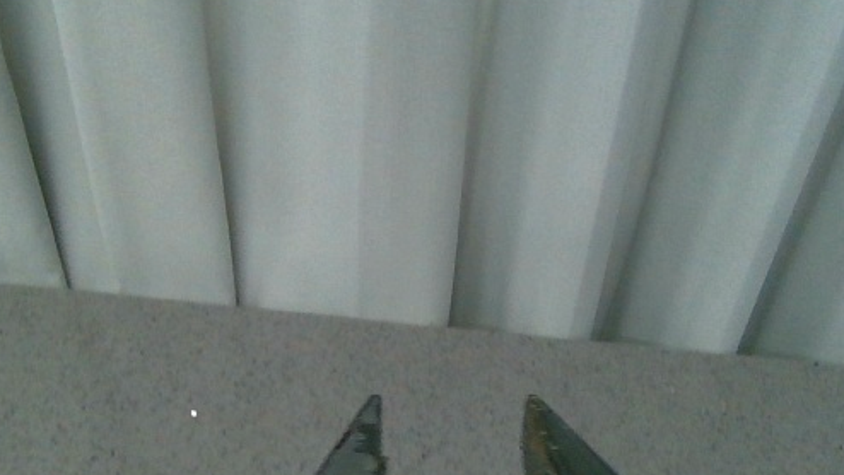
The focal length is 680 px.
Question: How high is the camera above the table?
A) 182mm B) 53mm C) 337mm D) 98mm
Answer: C

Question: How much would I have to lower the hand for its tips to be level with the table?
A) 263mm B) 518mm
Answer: A

